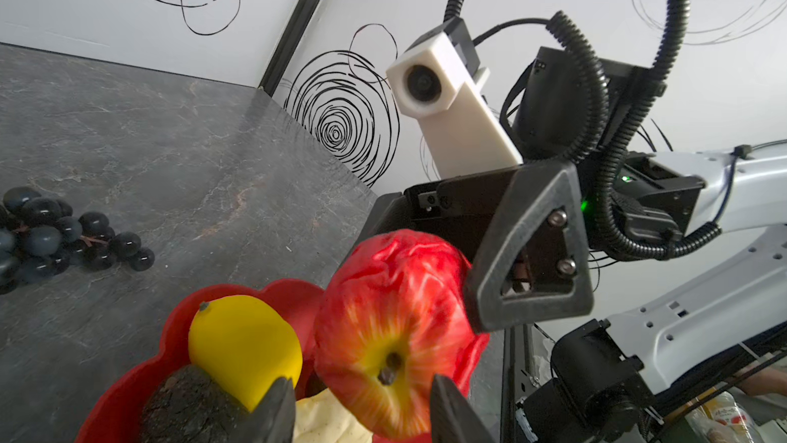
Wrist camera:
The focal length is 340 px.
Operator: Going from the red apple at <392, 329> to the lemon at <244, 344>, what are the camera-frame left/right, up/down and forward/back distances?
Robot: 8.3 cm to the left, then 4.5 cm down, then 9.7 cm forward
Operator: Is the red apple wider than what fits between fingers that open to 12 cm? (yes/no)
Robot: no
